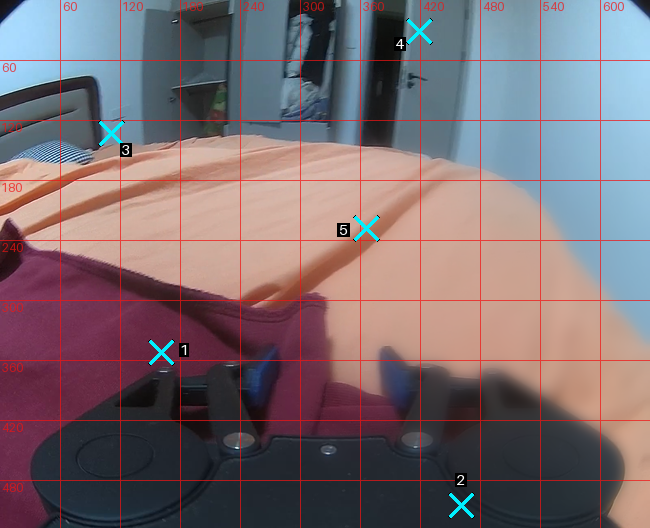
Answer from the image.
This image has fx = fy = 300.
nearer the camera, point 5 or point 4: point 5
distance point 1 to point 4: 2.292 m
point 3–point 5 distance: 2.771 m
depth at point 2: 0.042 m
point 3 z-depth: 1.906 m
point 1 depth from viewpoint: 0.130 m
